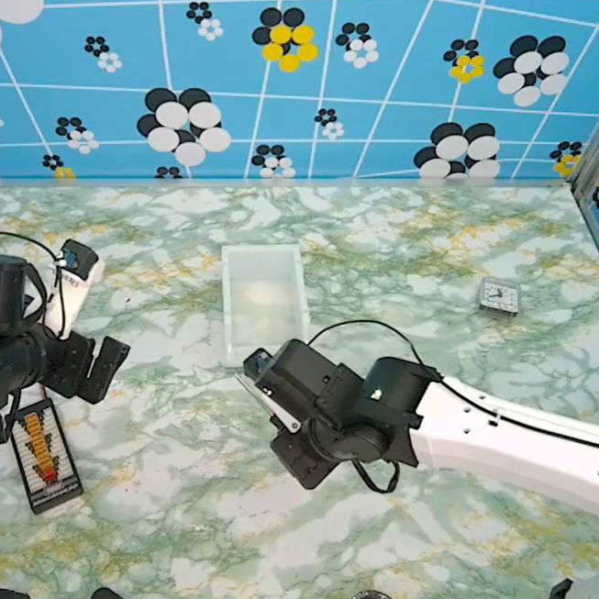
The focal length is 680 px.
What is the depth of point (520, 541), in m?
0.836
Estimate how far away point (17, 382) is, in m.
0.611
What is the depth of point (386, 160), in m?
1.238
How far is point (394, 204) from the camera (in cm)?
119.8
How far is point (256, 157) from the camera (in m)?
1.230
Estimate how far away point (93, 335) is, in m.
1.029
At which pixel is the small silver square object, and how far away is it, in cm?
(499, 295), 104.2 cm
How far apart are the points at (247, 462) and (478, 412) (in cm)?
43.9
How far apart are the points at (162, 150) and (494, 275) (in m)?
0.606
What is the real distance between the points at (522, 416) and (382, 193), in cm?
74.4
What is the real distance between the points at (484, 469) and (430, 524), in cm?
37.0
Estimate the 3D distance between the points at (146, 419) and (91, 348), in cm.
31.1
